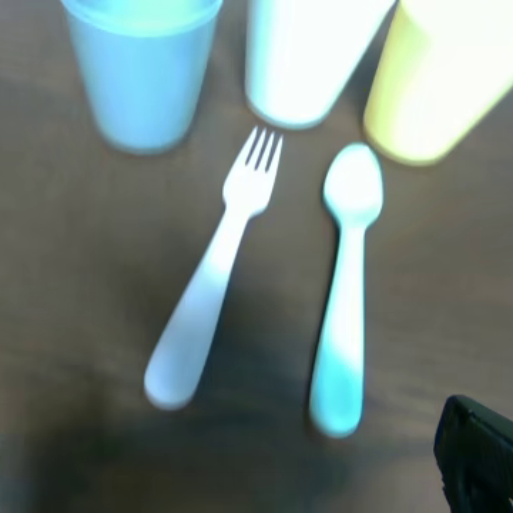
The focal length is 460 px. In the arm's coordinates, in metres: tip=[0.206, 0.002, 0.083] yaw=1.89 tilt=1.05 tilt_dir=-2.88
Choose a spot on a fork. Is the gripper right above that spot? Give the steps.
Fork: at (183, 348)
Where the gripper would land: (177, 486)
Error right in the picture ~ 0.000 m
Error up in the picture ~ 0.054 m
Picture right, in the arm's axes = (cos(yaw), sin(yaw)) = (cos(1.89), sin(1.89)) = (-0.314, 0.949)
Picture up, in the arm's axes = (-sin(yaw), cos(yaw)) = (-0.949, -0.314)
Move = error right * picture right + error up * picture up = 0.000 * (-0.314, 0.949) + 0.054 * (-0.949, -0.314) = (-0.051, -0.017) m
Goal = tip + move = (0.206, 0.002) + (-0.051, -0.017) = (0.155, -0.015) m
Length of the move = sqrt((-0.051)**2 + (-0.017)**2) = 0.054 m
Lined up (within 0.02 m)? 0.054 >= 0.02, so no
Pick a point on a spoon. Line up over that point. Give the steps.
Spoon: at (354, 187)
Where the gripper would land: (177, 486)
Error right in the picture ~ 0.090 m
Error up in the picture ~ 0.150 m
Picture right, in the arm's axes = (cos(yaw), sin(yaw)) = (cos(1.89), sin(1.89)) = (-0.314, 0.949)
Picture up, in the arm's axes = (-sin(yaw), cos(yaw)) = (-0.949, -0.314)
Move = error right * picture right + error up * picture up = 0.090 * (-0.314, 0.949) + 0.150 * (-0.949, -0.314) = (-0.171, 0.038) m
Goal = tip + move = (0.206, 0.002) + (-0.171, 0.038) = (0.035, 0.040) m
Length of the move = sqrt((-0.171)**2 + 0.038**2) = 0.175 m
Already lined up (within 0.02 m)? 0.175 >= 0.02, so no
